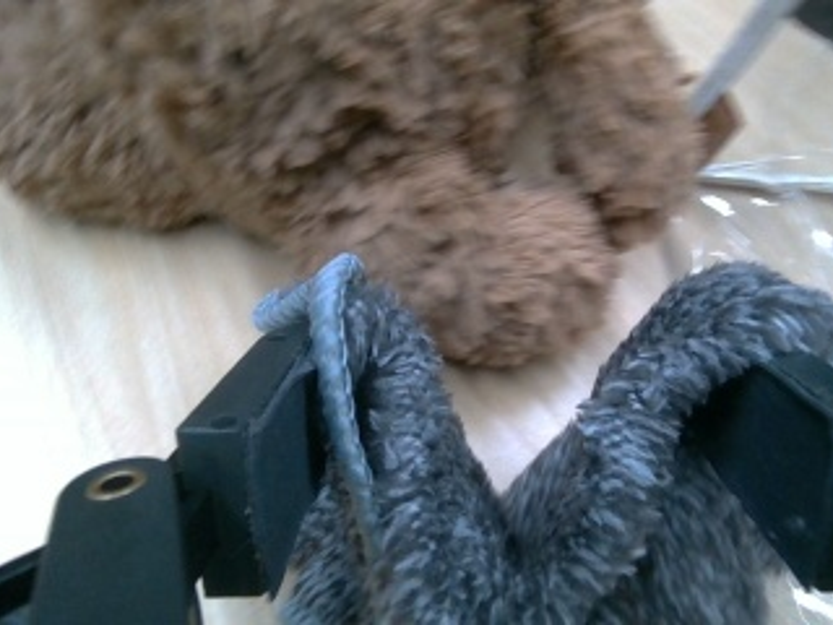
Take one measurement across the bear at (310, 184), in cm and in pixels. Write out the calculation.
Real size ≈ 23.3 cm
Opposite edges: (6, 184), (691, 184)
Size in the image = 691 - 6 = 685 px
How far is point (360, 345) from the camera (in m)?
0.094
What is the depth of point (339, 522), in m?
0.096
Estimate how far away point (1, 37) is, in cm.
17.9
